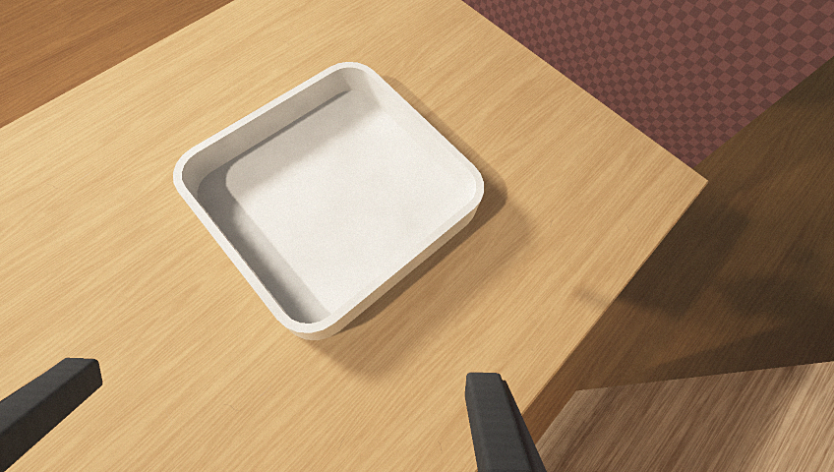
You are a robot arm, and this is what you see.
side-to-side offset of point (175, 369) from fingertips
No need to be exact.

16 cm left

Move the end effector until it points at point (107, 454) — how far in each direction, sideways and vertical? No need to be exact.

20 cm left, 19 cm down

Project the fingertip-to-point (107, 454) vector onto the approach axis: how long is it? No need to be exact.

17 cm

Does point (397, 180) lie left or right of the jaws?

Right

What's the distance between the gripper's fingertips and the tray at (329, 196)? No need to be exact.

32 cm

